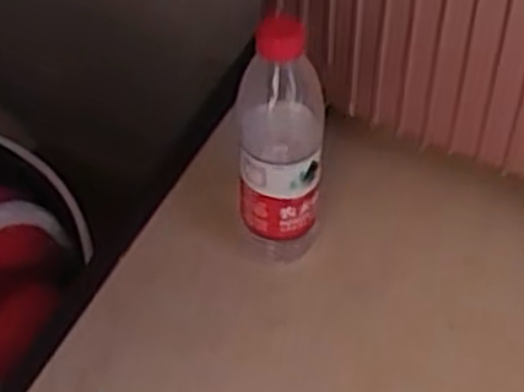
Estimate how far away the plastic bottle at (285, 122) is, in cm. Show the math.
Opposite edges: (280, 12), (280, 258)
True size ≈ 17.5 cm
Size in pixels = 258 - 12 = 246 px
Focal length ≈ 930 px
Distance = focal length · true size / size in pixels = 930 · 17.5 / 246 = 66.2 cm
